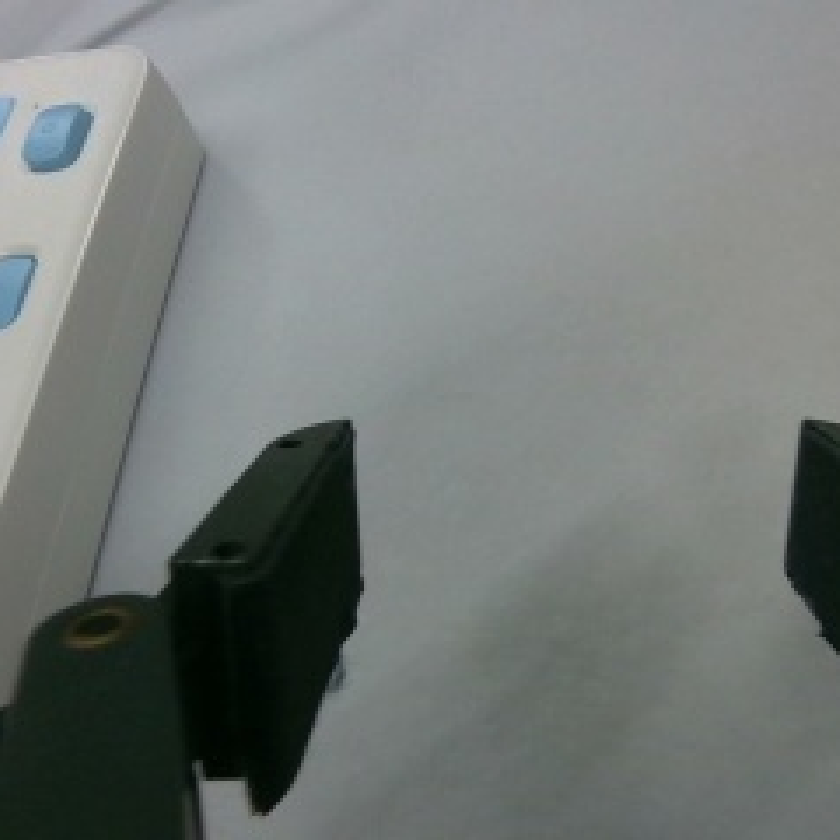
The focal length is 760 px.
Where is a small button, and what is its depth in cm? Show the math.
Position in the image: (64, 124)
Endpoints: (26, 138), (85, 138)
Apparent span = 85 − 26 = 59 px
Actual span ≈ 1.3 cm
Distance from the camera = focal length × actual span / apparent span = 760 × 1.3 / 59 = 16.7 cm
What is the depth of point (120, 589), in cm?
14.6
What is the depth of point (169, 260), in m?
0.18
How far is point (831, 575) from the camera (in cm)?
8.9
